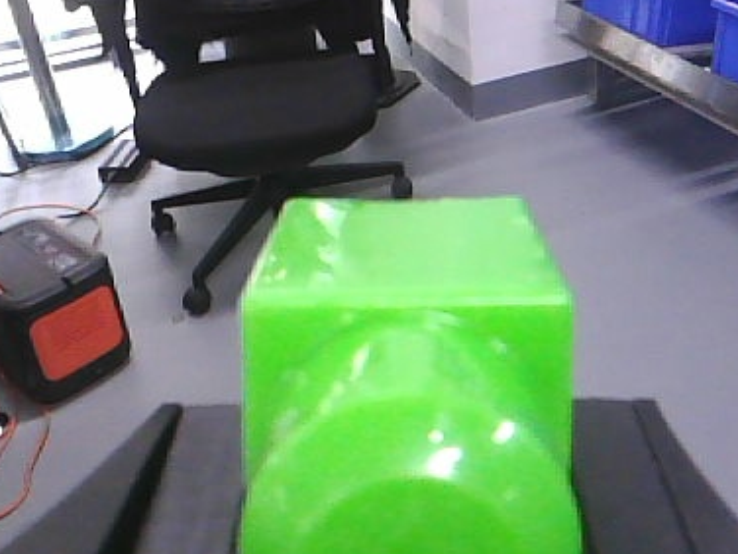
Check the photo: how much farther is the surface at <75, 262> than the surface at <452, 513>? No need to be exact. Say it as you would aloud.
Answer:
One hundred seventy-five centimetres
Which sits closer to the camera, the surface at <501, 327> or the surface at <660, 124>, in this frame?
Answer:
The surface at <501, 327>
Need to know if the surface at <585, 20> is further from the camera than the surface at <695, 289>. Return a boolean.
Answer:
True
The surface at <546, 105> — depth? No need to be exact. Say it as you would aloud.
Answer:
Two hundred sixty-six centimetres
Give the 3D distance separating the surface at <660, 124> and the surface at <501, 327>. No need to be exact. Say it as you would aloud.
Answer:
Two hundred fifty-five centimetres
